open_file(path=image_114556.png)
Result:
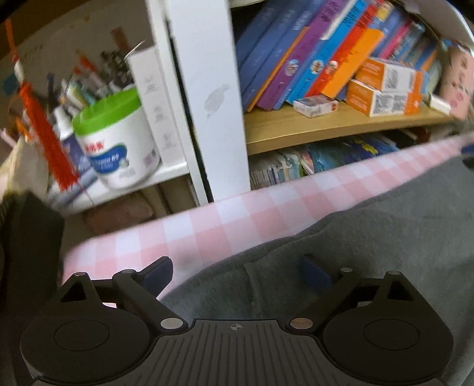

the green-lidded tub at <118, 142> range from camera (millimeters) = 205
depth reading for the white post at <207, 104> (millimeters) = 153
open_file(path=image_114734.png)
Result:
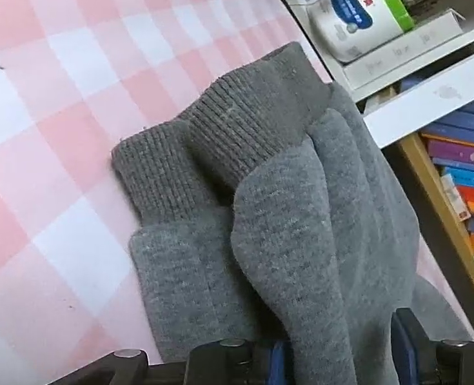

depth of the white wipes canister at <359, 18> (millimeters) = 499
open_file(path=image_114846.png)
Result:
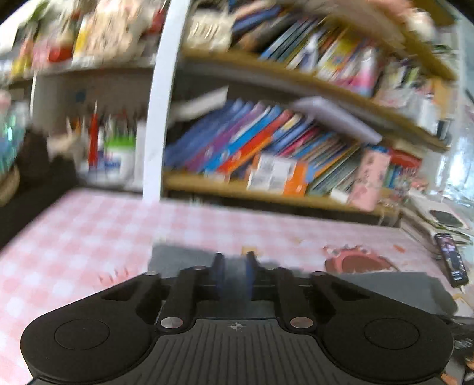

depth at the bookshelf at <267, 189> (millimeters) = 515
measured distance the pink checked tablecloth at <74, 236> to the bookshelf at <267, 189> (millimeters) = 414
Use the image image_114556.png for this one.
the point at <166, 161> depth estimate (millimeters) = 264
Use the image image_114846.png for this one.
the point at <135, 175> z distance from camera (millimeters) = 513
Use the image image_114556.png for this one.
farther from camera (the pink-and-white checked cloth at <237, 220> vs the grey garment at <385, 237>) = pink-and-white checked cloth
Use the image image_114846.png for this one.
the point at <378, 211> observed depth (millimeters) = 570
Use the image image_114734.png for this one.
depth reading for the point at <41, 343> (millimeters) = 106
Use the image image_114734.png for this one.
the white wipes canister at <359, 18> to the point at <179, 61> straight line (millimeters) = 341
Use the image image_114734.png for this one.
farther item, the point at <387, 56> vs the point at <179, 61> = point at <387, 56>
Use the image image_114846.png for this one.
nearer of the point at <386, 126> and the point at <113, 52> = point at <113, 52>
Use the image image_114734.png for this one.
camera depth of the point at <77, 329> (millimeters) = 117
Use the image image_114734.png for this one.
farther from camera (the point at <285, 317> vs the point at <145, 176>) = point at <145, 176>
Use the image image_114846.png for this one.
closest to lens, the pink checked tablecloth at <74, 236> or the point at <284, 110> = pink checked tablecloth at <74, 236>
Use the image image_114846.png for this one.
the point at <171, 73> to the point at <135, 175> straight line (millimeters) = 271
